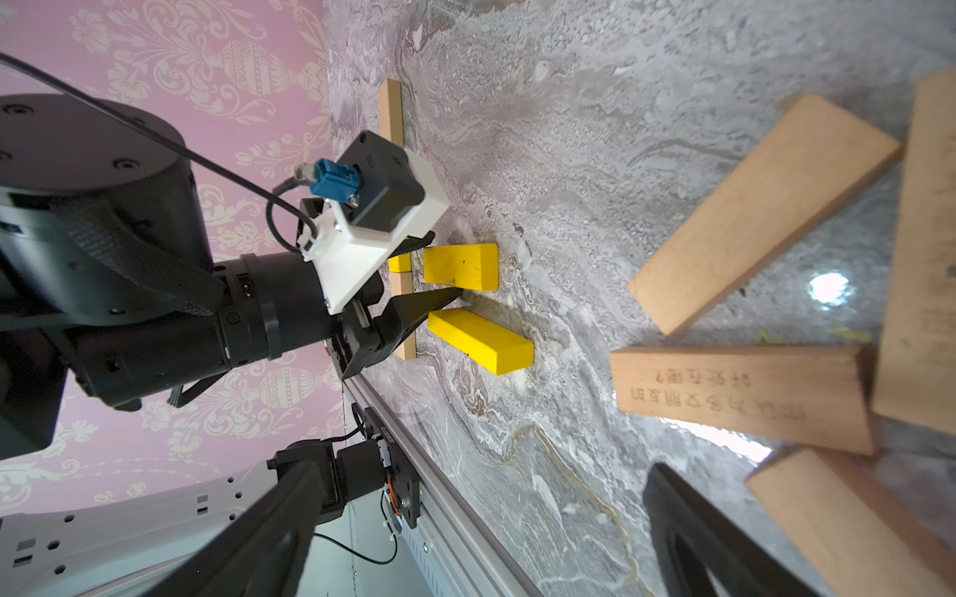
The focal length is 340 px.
tool-frame move to the wooden block at (821, 154) = 0.090 metres right, then 0.079 metres up, then 0.033 metres forward
the yellow bar at (496, 349) forward separation from the gripper tips along the approach axis = 0.101 metres
the yellow bar at (496, 349) left/right from fingers = 0.010 metres right
